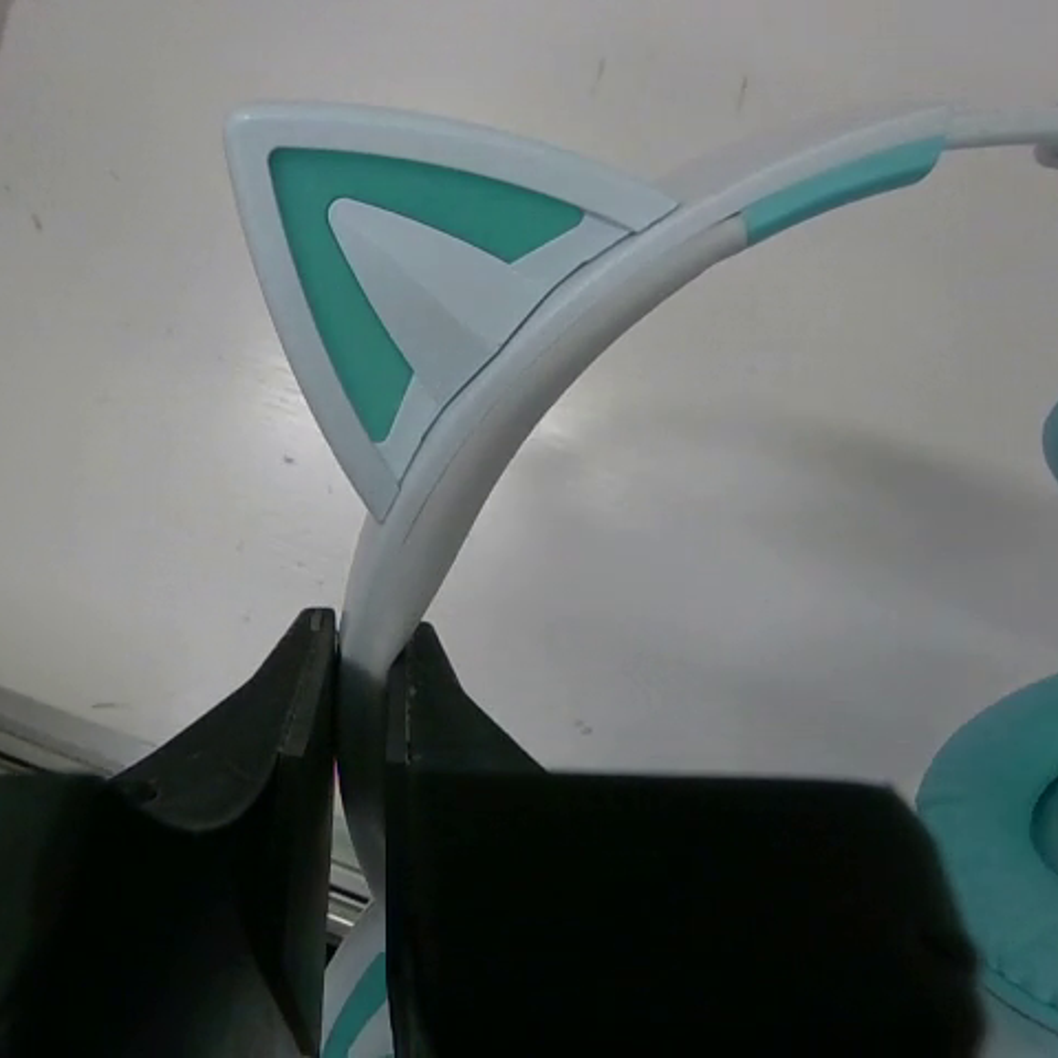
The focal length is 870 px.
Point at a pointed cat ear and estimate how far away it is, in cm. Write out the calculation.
Location: (411, 236)
Edges: (256, 108), (504, 340)
Apparent span = √((504 - 256)² + (340 - 108)²) = 340 px
Actual span ≈ 4.0 cm
Depth = focal length · actual span / apparent span = 870 · 4.0 / 340 = 10.2 cm
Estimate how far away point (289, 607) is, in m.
0.424
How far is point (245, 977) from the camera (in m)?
0.060
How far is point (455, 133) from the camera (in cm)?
10.0
